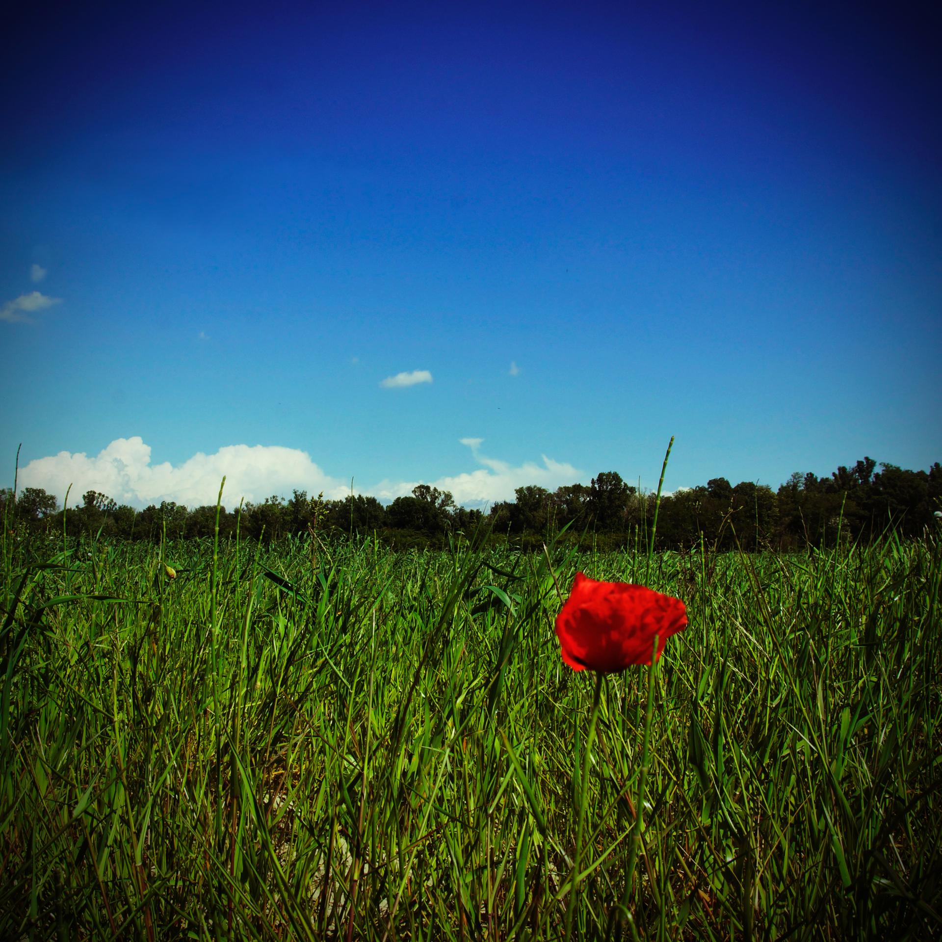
<question>Estimate how far from the lens the red poppy flower is. Measure in inches.</question>
<answer>Close to 13.2 inches.</answer>
<question>Estimate how far from the lens the surface at (584, 631) is. Measure in inches.</question>
<answer>Close to 13.5 inches.</answer>
<question>Estimate how far from the lens the surface at (623, 611) is. Measure in inches.</question>
<answer>Close to 13.3 inches.</answer>
<question>Estimate how far from the lens the surface at (783, 785) is. Measure in inches.</question>
<answer>Close to 19.1 inches.</answer>
<question>Estimate how far from the lens the surface at (613, 650) is. Measure in inches.</question>
<answer>Close to 13.4 inches.</answer>
